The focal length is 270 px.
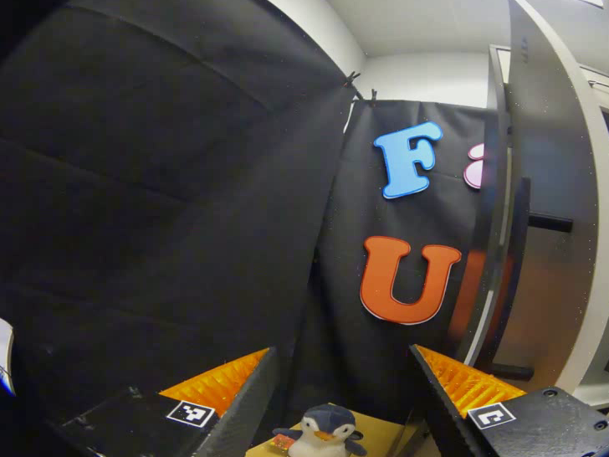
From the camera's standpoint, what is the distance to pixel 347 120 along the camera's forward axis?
3.601ft

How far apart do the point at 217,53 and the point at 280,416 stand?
1363 mm

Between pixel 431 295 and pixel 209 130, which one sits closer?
pixel 209 130

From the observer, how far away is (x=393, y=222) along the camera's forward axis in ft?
3.00

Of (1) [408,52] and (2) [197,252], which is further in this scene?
(1) [408,52]

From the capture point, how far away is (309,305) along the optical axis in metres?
0.94

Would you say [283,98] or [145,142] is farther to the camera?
[283,98]

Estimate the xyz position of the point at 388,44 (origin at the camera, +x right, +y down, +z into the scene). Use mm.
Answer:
(656, -1874, 1764)

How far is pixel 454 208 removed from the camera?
2.687ft

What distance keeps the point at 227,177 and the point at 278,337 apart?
1.989 feet

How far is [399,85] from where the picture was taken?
1629 mm

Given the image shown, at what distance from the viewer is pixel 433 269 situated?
77.2 centimetres

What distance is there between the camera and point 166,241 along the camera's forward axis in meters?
0.57

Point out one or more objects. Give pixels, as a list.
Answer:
- penguin plush (322, 439)

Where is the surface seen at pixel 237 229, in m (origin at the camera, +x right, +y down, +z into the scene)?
(-0.184, 0.003, 0.712)

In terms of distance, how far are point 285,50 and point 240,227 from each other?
26.49 inches

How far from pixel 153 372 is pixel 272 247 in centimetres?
55.5

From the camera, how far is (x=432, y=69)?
1521 mm
